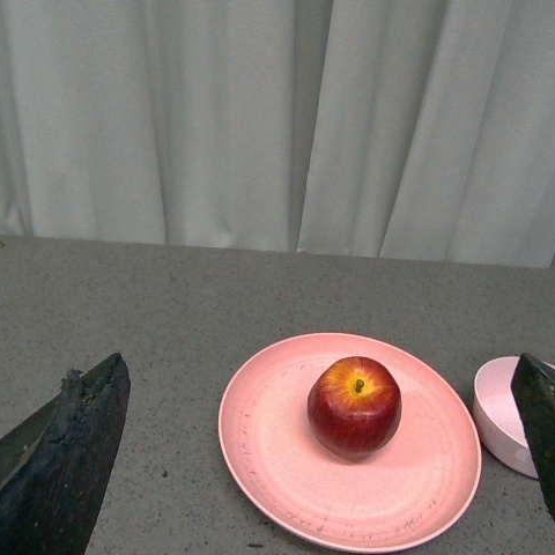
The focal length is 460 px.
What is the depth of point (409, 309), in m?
0.607
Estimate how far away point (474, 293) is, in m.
0.648
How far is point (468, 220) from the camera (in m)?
0.679
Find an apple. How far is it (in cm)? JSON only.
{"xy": [355, 399], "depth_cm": 37.1}
